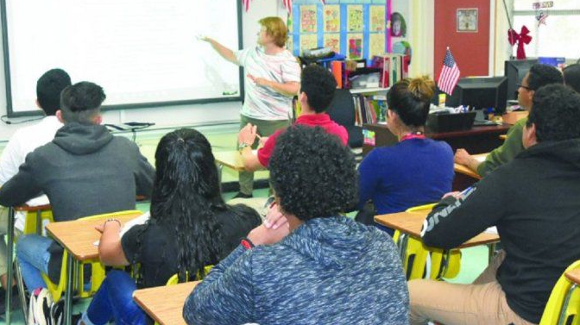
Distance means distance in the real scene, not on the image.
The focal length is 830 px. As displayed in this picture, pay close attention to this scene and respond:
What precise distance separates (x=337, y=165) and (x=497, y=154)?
2.39m

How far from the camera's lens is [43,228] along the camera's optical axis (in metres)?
4.10

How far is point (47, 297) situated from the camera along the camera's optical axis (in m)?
3.37

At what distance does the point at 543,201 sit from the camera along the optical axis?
261 centimetres

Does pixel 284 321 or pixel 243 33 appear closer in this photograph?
pixel 284 321

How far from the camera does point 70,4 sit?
19.8 ft

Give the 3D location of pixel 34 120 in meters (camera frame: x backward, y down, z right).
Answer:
(-6.05, -0.31, -1.88)

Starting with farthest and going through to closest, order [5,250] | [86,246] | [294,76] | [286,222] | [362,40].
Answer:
[362,40], [294,76], [5,250], [86,246], [286,222]

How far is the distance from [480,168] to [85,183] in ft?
6.67

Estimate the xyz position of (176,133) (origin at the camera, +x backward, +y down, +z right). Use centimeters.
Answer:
(-264, -9, -36)

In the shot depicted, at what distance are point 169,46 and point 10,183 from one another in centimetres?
321

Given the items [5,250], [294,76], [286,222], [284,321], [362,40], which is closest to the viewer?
[284,321]

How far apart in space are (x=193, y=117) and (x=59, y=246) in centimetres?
340

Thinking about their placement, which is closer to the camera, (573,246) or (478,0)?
(573,246)

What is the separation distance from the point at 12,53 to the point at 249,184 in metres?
2.01

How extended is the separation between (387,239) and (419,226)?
1217mm

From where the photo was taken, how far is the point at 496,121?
5.92m

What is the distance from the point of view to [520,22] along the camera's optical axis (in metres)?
7.67

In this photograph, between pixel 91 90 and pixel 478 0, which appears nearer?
pixel 91 90

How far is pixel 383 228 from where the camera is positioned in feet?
11.7

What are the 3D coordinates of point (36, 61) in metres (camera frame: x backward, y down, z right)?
(-5.96, -0.73, -1.83)

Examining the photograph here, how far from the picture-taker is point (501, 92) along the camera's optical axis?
5964 mm

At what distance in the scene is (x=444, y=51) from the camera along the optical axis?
8075 millimetres
